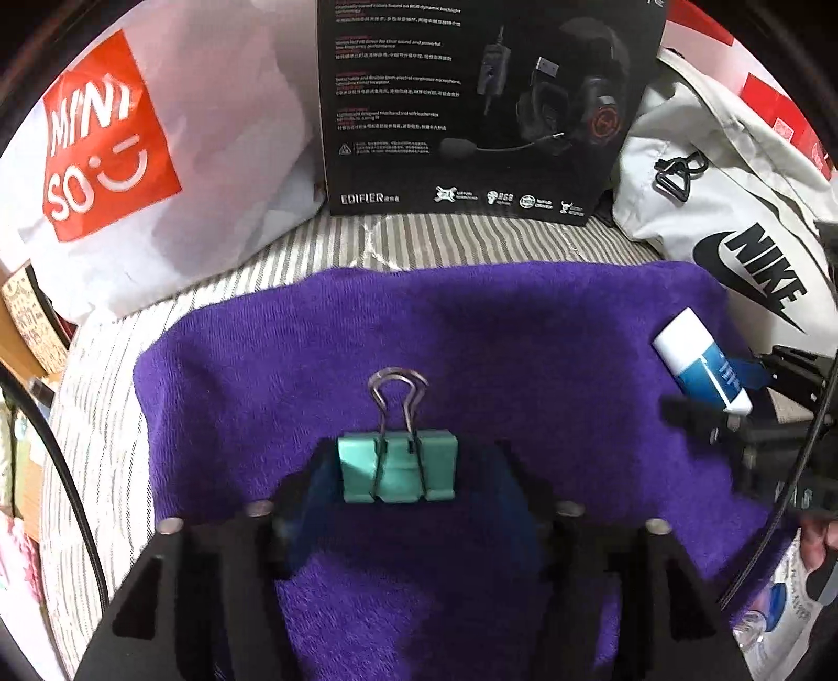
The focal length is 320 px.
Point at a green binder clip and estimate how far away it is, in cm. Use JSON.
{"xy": [406, 467], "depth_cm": 10.8}
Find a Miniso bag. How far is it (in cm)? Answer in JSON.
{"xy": [199, 176], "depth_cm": 10.1}
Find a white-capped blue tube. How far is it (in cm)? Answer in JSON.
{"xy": [685, 346], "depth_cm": 13.2}
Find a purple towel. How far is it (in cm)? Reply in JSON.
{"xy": [539, 355], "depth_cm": 15.0}
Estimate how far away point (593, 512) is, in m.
0.114
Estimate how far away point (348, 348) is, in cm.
13.3
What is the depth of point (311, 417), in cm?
12.7
